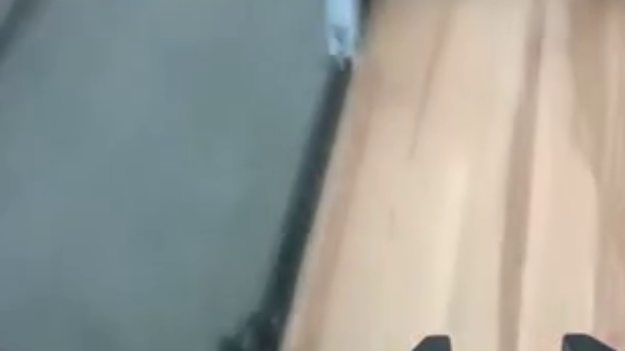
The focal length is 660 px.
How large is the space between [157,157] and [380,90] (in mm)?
1274

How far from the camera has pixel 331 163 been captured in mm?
483

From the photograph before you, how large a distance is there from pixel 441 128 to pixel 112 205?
1.308 meters

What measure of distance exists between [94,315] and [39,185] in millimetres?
451

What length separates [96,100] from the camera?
1.923 m

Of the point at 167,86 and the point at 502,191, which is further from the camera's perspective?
the point at 167,86

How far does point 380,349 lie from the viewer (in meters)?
0.385

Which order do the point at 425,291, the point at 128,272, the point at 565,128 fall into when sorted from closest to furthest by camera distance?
the point at 425,291 < the point at 565,128 < the point at 128,272

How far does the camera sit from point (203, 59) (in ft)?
6.089

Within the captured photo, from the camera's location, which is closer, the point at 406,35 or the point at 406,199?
the point at 406,199

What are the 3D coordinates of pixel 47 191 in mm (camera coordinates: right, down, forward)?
(-630, 47, 1753)

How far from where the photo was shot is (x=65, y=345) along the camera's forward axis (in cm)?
144.5

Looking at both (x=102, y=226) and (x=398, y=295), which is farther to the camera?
(x=102, y=226)

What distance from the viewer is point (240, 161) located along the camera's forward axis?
1556 mm

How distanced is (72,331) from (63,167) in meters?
0.488

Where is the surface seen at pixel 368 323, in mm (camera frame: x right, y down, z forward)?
(34, 90, 397)

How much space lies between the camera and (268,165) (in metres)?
1.468

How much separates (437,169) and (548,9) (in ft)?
0.580

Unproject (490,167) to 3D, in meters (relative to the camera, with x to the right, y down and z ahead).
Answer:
(0.122, -0.006, 0.441)

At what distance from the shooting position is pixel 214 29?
1.914 meters

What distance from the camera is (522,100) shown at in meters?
0.467

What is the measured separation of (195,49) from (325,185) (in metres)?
1.502

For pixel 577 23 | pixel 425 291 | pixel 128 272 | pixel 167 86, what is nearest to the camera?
pixel 425 291
